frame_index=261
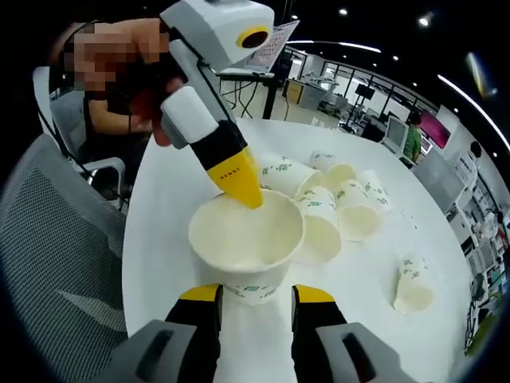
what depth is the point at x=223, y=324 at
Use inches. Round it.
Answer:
The image puts the point at x=223, y=324 at a depth of 5 inches.
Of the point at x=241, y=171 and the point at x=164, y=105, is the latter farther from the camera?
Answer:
no
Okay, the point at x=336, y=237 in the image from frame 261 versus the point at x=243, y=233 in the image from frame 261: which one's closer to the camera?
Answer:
Measured from the camera, the closer of the point at x=336, y=237 in the image from frame 261 and the point at x=243, y=233 in the image from frame 261 is the point at x=243, y=233 in the image from frame 261.
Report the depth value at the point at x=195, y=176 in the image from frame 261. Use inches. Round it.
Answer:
The image puts the point at x=195, y=176 in the image from frame 261 at a depth of 10 inches.
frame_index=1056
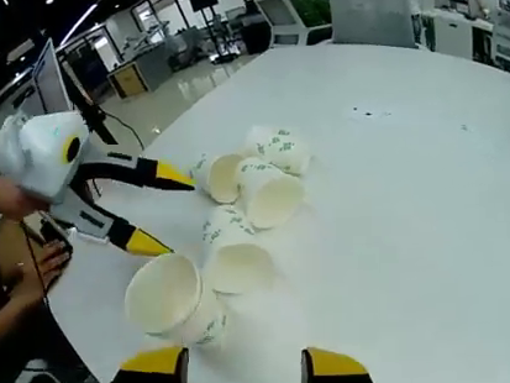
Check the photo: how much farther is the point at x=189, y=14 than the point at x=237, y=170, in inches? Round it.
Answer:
The additional distance from the camera to the point at x=189, y=14, beyond the point at x=237, y=170, is 157 inches.
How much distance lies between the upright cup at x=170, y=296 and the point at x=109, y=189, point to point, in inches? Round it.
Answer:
The direct distance between the upright cup at x=170, y=296 and the point at x=109, y=189 works out to 18 inches.
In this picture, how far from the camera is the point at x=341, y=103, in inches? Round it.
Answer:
The distance between the lens and the point at x=341, y=103 is 20 inches.
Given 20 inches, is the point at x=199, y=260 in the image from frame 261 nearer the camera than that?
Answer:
yes
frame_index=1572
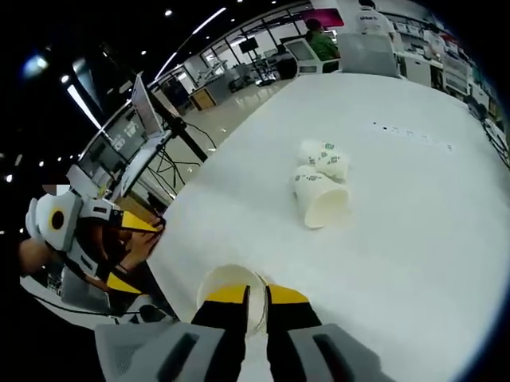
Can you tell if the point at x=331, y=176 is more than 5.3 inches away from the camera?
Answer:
yes
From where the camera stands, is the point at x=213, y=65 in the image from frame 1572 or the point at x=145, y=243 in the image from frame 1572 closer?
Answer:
Between the point at x=213, y=65 in the image from frame 1572 and the point at x=145, y=243 in the image from frame 1572, the one more in the foreground is the point at x=145, y=243 in the image from frame 1572.
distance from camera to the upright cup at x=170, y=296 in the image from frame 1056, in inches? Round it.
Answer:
From the lens, the upright cup at x=170, y=296 in the image from frame 1056 is about 8 inches away.
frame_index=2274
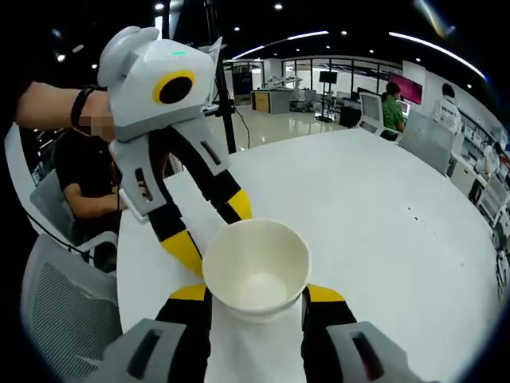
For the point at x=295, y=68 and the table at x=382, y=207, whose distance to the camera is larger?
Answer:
Of the point at x=295, y=68 and the table at x=382, y=207, the one with the larger depth is the point at x=295, y=68.
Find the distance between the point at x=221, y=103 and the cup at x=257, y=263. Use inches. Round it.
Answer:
A straight line from the point at x=221, y=103 to the cup at x=257, y=263 would be 25 inches long.
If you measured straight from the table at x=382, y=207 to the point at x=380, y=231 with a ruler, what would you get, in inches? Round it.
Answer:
The estimated distance from the point at x=380, y=231 to the table at x=382, y=207 is 3 inches.
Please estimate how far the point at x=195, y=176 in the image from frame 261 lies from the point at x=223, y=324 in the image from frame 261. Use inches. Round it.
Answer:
In the real scene, the point at x=195, y=176 in the image from frame 261 and the point at x=223, y=324 in the image from frame 261 are separated by 9 inches, point to point.
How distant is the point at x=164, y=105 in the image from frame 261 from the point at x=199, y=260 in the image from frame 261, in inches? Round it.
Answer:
From the point at x=199, y=260 in the image from frame 261 to the point at x=164, y=105 in the image from frame 261 it is 6 inches.
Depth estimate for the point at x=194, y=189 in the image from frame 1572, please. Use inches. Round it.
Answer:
The point at x=194, y=189 in the image from frame 1572 appears at a camera distance of 19 inches.
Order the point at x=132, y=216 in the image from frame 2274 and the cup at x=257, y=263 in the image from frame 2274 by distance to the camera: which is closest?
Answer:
The point at x=132, y=216 in the image from frame 2274 and the cup at x=257, y=263 in the image from frame 2274 differ in depth, and the closer of them is the cup at x=257, y=263 in the image from frame 2274.
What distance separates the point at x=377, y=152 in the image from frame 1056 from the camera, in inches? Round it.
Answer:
The image puts the point at x=377, y=152 in the image from frame 1056 at a depth of 15 inches.
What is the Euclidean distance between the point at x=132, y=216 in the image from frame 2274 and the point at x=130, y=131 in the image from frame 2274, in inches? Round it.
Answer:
distance from the point at x=132, y=216 in the image from frame 2274 to the point at x=130, y=131 in the image from frame 2274 is roughly 13 inches
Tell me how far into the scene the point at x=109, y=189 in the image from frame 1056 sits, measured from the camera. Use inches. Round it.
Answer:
The z-distance from the camera to the point at x=109, y=189 in the image from frame 1056 is 22 inches.
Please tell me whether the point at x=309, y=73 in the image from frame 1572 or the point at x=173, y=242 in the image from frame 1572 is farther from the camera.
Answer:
Out of the point at x=309, y=73 in the image from frame 1572 and the point at x=173, y=242 in the image from frame 1572, the one further from the camera is the point at x=309, y=73 in the image from frame 1572.
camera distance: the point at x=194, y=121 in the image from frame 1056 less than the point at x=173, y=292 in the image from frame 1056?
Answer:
no
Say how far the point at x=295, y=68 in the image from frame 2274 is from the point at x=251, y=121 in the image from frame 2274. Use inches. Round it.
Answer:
The estimated distance from the point at x=251, y=121 in the image from frame 2274 to the point at x=295, y=68 in the image from frame 2274 is 116 inches.
